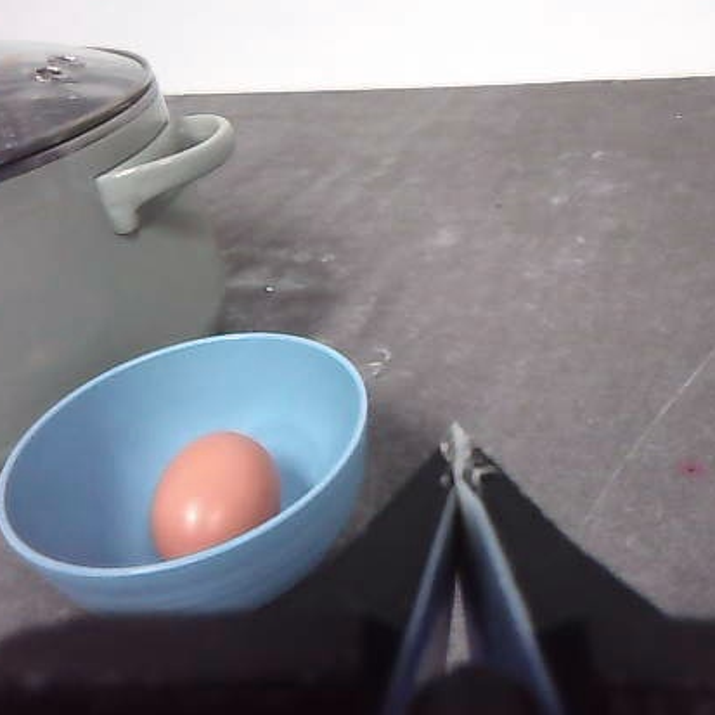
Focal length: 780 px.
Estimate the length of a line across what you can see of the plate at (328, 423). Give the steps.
Physical span: about 11.7 cm
Opposite edges: (0, 472), (364, 472)
Span in the image = 364 - 0 = 364 px
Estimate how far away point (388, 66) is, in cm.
80.1
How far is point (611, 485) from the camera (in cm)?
29.8
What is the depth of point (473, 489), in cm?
11.1
